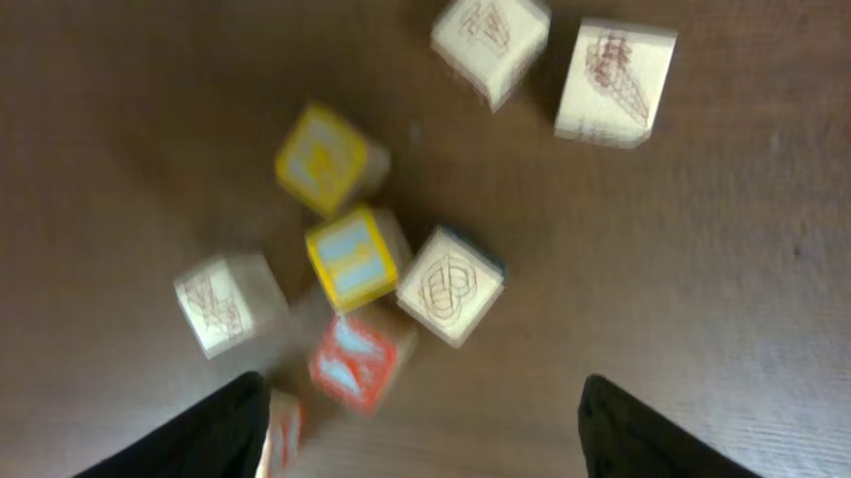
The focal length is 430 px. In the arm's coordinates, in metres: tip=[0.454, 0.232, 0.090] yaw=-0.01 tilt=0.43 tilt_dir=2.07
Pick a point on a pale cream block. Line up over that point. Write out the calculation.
Pale cream block: at (450, 286)
Spot straight below the gripper: (463, 320)
Offset right in the image: about -0.005 m
Offset up in the image: about 0.013 m
Image right, in the arm's axes = (cos(yaw), sin(yaw)) = (cos(-0.01), sin(-0.01)) = (1.000, -0.010)
Image up, in the arm's axes = (-sin(yaw), cos(yaw)) = (0.010, 1.000)
Move = offset right * image right + offset up * image up = -0.005 * (1.000, -0.010) + 0.013 * (0.010, 1.000) = (-0.005, 0.013) m
New position = tip + move = (0.454, 0.232) + (-0.005, 0.013) = (0.449, 0.245) m
Length of the move = sqrt((-0.005)^2 + 0.013^2) = 0.014 m
Lined up before the move (within 0.02 m)? 0.014 < 0.02, so yes
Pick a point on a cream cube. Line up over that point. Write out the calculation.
Cream cube: at (625, 51)
Spot straight below the gripper: (463, 320)
Offset right in the image: about 0.054 m
Offset up in the image: about 0.096 m
Image right, in the arm's axes = (cos(yaw), sin(yaw)) = (cos(-0.01), sin(-0.01)) = (1.000, -0.010)
Image up, in the arm's axes = (-sin(yaw), cos(yaw)) = (0.010, 1.000)
Move = offset right * image right + offset up * image up = 0.054 * (1.000, -0.010) + 0.096 * (0.010, 1.000) = (0.055, 0.095) m
New position = tip + move = (0.454, 0.232) + (0.055, 0.095) = (0.509, 0.327) m
Length of the move = sqrt(0.055^2 + 0.095^2) = 0.110 m
Lined up before the move (within 0.02 m)? 0.110 >= 0.02, so no
